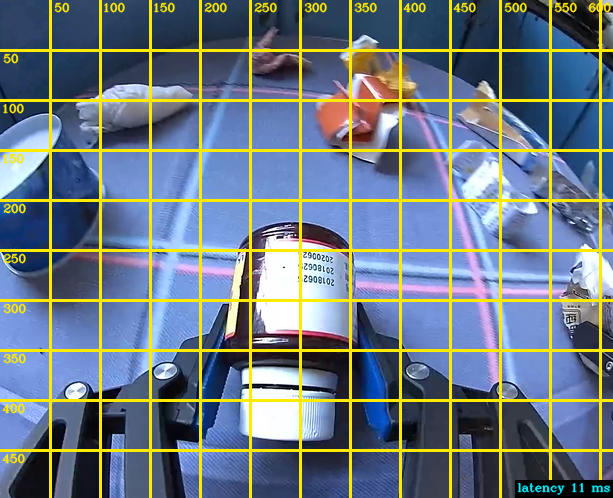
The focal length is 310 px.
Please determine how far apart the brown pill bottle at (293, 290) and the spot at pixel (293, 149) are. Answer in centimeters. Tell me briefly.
About 13 cm, straight-line.
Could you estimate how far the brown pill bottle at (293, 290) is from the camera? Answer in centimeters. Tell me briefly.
Maybe 9 cm.
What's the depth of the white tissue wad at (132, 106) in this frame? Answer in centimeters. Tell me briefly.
17 cm from the camera.
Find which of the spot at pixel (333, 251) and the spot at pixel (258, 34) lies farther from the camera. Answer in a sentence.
It's the spot at pixel (258, 34).
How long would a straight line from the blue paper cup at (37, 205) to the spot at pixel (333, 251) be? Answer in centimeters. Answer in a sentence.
I get 13 cm.
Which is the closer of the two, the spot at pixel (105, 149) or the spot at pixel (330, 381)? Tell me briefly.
Closer: the spot at pixel (330, 381)
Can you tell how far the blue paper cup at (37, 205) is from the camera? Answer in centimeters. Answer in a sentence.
The camera is 10 cm from the blue paper cup at (37, 205).
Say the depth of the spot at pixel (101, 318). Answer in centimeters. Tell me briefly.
Roughly 12 cm from the viewpoint.
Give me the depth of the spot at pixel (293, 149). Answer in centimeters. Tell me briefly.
19 cm.
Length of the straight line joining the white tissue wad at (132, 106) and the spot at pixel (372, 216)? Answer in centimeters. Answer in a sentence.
That's roughly 17 cm.
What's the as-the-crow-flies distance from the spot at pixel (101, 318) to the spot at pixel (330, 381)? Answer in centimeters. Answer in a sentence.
It comes to 11 cm.
